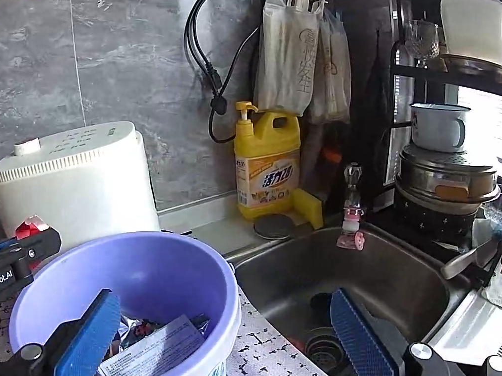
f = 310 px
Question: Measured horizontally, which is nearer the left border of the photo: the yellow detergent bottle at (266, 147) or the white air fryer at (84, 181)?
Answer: the white air fryer

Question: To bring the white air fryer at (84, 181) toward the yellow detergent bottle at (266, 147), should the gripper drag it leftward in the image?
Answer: no

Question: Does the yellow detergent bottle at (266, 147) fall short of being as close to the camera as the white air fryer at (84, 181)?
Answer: yes

